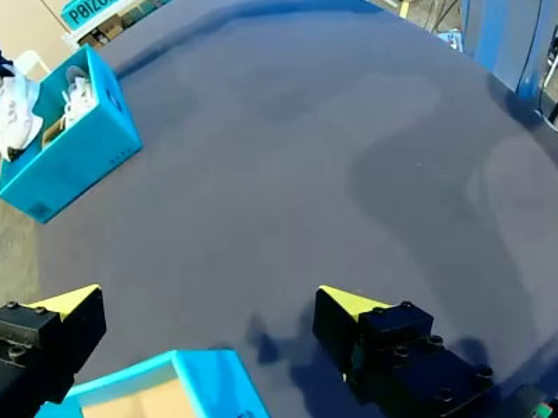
- What depth does the camera see pixel 159,319 at in cm? No need to be exact. Number only.
= 37
- What is the direct line distance between pixel 39,7 and pixel 176,34 in cm? No need to be exact. Number only.
= 192
- how far pixel 302,172 from pixel 138,321
[cm] No need to be exact. Number only.
= 33
- Find the depth of pixel 302,172. [cm] No need to be exact. Number only.
= 43
